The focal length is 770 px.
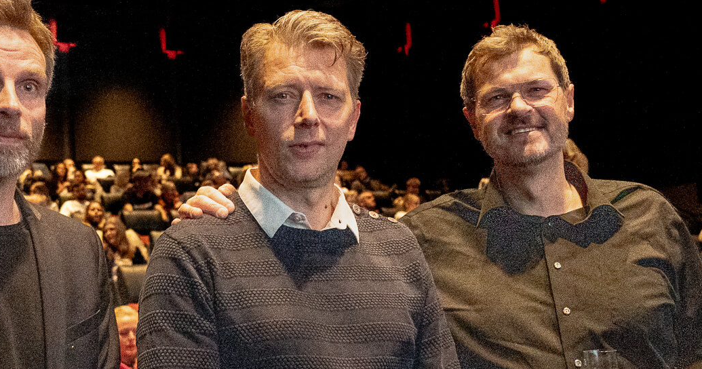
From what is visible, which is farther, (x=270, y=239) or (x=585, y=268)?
(x=585, y=268)

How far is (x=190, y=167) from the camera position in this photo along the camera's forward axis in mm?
13078

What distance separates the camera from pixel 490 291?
1557 mm

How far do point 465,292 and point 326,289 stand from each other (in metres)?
0.40

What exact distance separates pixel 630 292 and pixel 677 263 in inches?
6.1

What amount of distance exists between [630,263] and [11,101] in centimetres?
121

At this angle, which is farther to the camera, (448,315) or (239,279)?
(448,315)

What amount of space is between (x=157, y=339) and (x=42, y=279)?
24 centimetres

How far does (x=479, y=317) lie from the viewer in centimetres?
153

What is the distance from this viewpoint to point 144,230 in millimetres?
8106

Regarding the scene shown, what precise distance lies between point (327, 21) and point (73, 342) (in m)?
0.70

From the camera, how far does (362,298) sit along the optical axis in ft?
4.18

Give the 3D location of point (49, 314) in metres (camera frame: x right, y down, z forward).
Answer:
(-0.48, 0.21, 1.17)

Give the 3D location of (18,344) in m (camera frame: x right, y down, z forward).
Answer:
(-0.53, 0.25, 1.16)

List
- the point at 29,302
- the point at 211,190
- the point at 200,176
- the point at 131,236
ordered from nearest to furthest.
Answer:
1. the point at 29,302
2. the point at 211,190
3. the point at 131,236
4. the point at 200,176

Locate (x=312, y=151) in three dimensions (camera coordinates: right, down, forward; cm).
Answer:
(-7, -6, 131)

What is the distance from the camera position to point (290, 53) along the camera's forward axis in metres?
1.34

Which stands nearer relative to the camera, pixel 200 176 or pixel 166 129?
pixel 200 176

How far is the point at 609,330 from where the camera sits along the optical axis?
1.52 metres

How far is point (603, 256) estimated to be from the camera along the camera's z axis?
1603mm

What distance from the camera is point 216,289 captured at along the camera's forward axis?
1.20 meters

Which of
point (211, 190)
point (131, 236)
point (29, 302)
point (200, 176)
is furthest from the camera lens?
point (200, 176)

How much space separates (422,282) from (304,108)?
1.24ft
